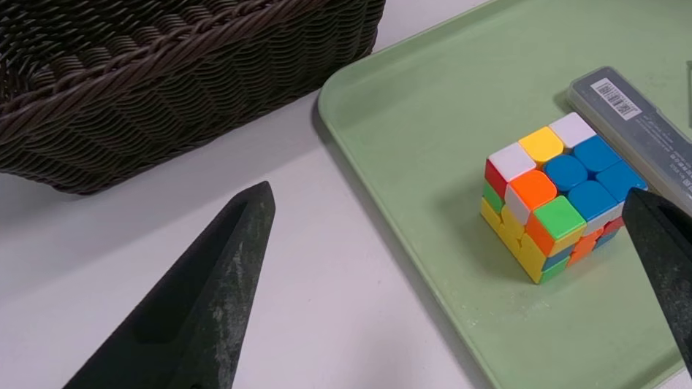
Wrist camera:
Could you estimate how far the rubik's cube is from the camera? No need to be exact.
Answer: It's roughly 22 centimetres from the lens.
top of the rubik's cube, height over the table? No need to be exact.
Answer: Its top is 6 centimetres up.
